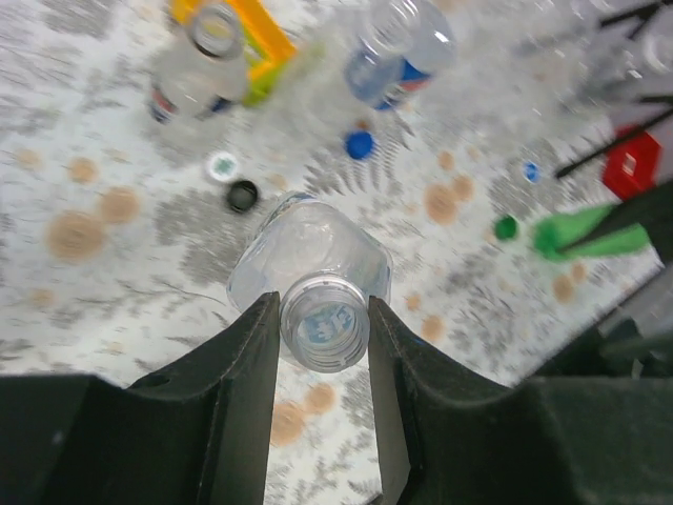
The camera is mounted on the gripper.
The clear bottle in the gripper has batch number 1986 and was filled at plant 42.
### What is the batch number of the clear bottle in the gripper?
1986

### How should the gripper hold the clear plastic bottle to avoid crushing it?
Grip its neck gently

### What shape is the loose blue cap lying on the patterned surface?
Round

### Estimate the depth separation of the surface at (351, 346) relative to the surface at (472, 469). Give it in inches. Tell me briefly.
It's 4.2 inches farther away.

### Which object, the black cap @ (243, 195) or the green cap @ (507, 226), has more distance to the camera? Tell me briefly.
The more distant is the green cap.

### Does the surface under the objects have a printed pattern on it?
Yes, it does

